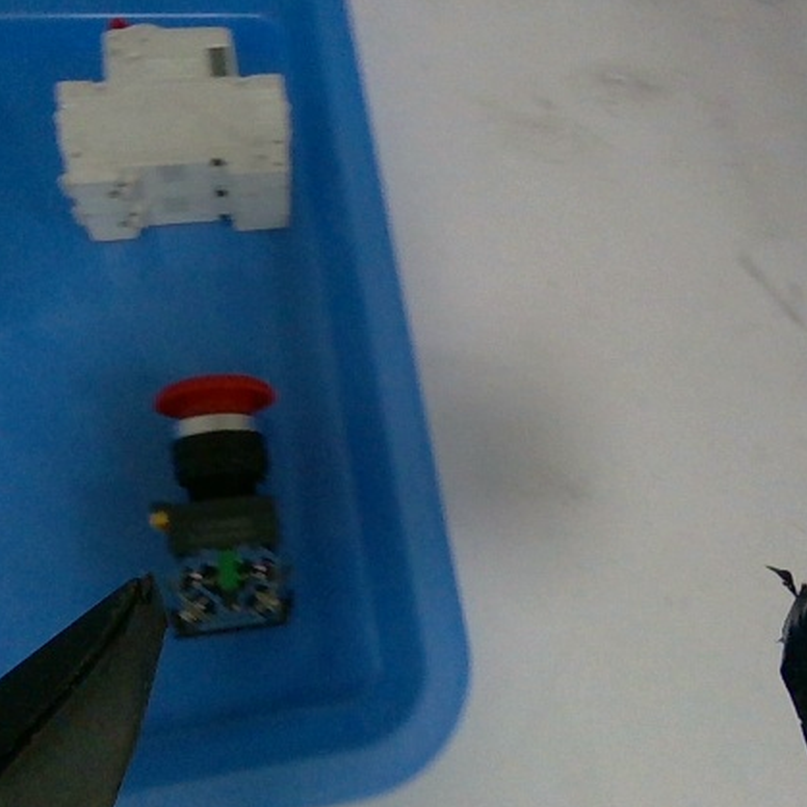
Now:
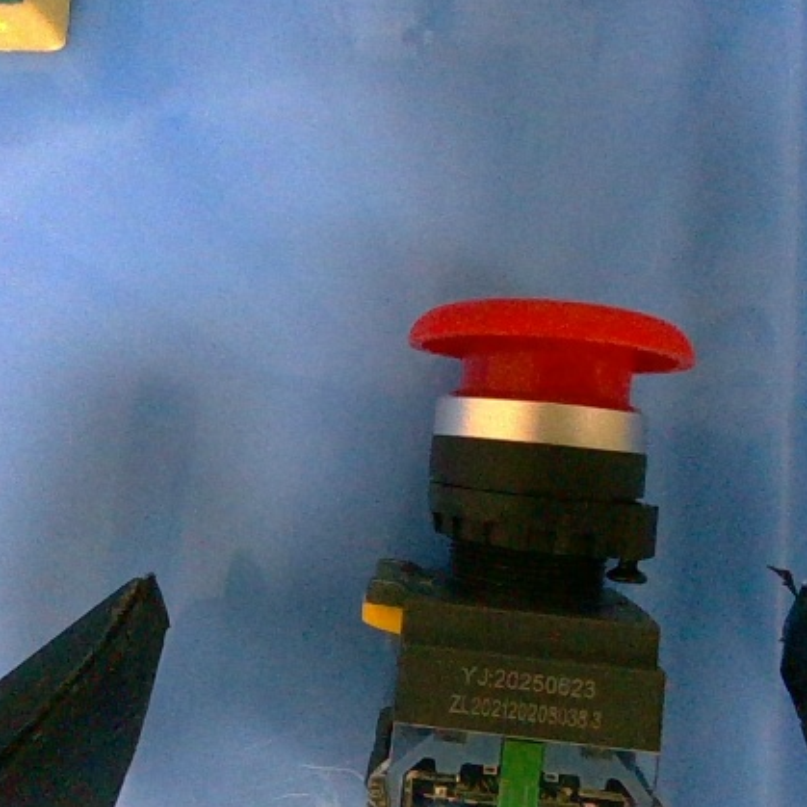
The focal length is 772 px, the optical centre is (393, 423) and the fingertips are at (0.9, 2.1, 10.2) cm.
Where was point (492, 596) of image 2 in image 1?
[205, 498]
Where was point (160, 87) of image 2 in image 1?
[12, 318]
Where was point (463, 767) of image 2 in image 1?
[203, 567]
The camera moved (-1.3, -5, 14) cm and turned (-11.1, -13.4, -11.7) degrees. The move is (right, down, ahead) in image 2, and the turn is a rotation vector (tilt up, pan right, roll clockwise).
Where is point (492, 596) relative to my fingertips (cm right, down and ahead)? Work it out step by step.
Match in image 1: (205, 498)
Lens distortion: small
Corrected for the turn = (205, 498) rotated by (11.1, 13.4, 11.7) degrees = (392, 328)
Disparity in y = 328 - 596 = -268 px
Pixels from centre = 328 - 423 = -95 px
Depth = (focal length * move down - pixels from centre * move ahead) / disparity = (772 * (-5) - (-95) * 14) / (-268) = (-3860 - (-1330)) / (-268) = -2530 / (-268) = 9.4 cm
Right of the camera = (x - centre x) * depth / focal length = (492 - 393) * 9.4 / 772 = 1.2 cm
Down from the camera = (y - centre y) * depth / focal length = (596 - 423) * 9.4 / 772 = 2.1 cm
Offset = (right, down, depth) - fingertips = (1.2, 2.1, 9.4) - (0.9, 2.1, 10.2) = (0.3, 0.0, -0.8) cm
Between the fingers? yes
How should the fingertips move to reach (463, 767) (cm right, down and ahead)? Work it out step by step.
Match in image 1: (203, 567)
Lens distortion: small
Corrected for the turn = (203, 567) rotated by (11.1, 13.4, 11.7) degrees = (379, 393)
Disparity in y = 393 - 767 = -374 px
Pixels from centre = 393 - 423 = -30 px
Depth = (focal length * move down - pixels from centre * move ahead) / disparity = (772 * (-5) - (-30) * 14) / (-374) = (-3860 - (-420)) / (-374) = -3440 / (-374) = 9.2 cm
Right of the camera = (x - centre x) * depth / focal length = (463 - 393) * 9.2 / 772 = 0.8 cm
Down from the camera = (y - centre y) * depth / focal length = (767 - 423) * 9.2 / 772 = 4.1 cm
Offset = (right, down, depth) - fingertips = (0.8, 4.1, 9.2) - (0.9, 2.1, 10.2) = (-0.1, 2.0, -1.0) cm
Between the fingers? maybe
